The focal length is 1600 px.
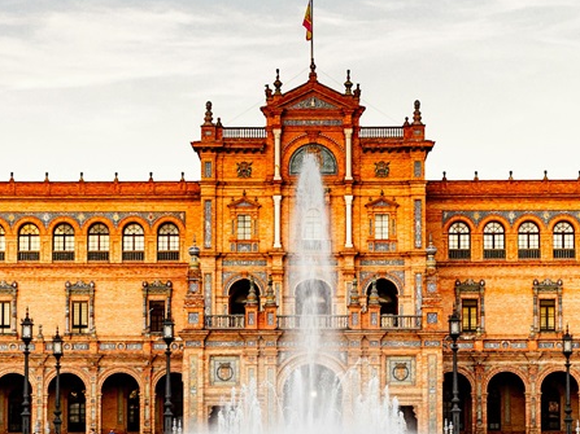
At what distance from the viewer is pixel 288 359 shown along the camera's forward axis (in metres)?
76.1

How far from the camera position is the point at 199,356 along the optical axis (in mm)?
76000

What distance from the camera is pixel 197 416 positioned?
75.6 meters

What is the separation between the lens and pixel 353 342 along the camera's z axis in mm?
75889

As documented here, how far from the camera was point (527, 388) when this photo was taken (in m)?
79.6

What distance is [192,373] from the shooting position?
2988 inches

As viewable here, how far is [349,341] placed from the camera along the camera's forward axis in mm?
75828
